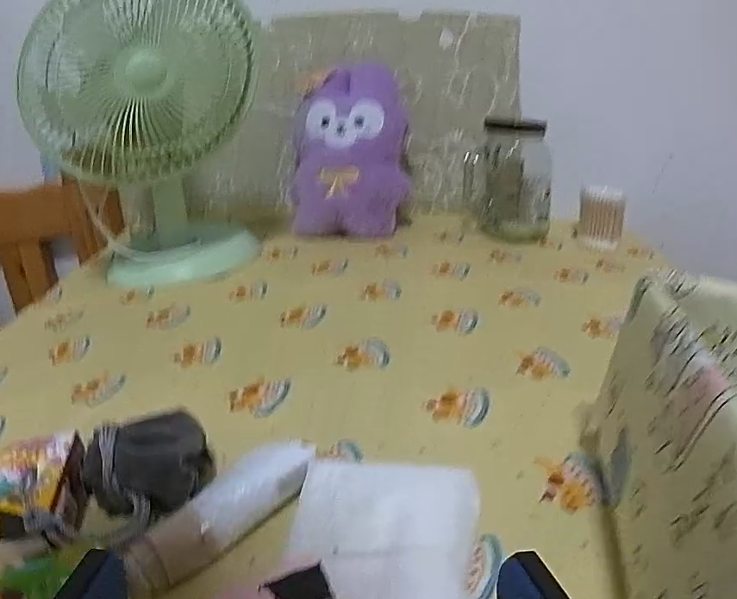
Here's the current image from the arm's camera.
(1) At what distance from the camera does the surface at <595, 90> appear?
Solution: 25.2 inches
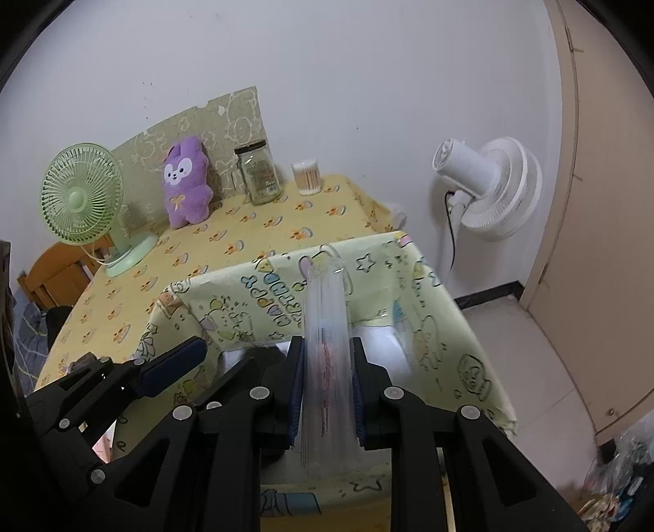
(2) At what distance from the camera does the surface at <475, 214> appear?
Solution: 20.9 inches
